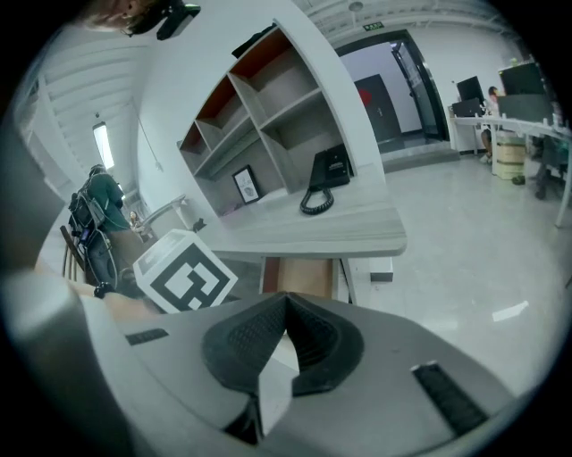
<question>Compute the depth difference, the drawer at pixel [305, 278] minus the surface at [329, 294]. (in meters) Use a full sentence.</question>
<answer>Depth-wise, the drawer at pixel [305, 278] exceeds the surface at [329, 294] by 0.048 m.</answer>
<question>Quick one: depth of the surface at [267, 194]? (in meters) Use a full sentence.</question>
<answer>From the lens, the surface at [267, 194] is about 0.735 m away.</answer>
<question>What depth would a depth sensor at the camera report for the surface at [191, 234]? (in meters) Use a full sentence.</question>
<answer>From the viewpoint of this photo, the surface at [191, 234] is 0.105 m away.</answer>
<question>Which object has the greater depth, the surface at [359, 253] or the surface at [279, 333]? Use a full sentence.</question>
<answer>Of the two, the surface at [359, 253] and the surface at [279, 333], the farther is the surface at [359, 253].</answer>
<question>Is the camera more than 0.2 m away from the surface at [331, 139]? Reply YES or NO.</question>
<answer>YES</answer>
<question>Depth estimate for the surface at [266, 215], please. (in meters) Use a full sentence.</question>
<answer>The surface at [266, 215] sits 0.409 m from the camera.</answer>
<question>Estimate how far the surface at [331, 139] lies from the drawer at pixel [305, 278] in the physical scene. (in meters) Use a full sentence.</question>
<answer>From the drawer at pixel [305, 278] to the surface at [331, 139] it is 0.488 m.</answer>
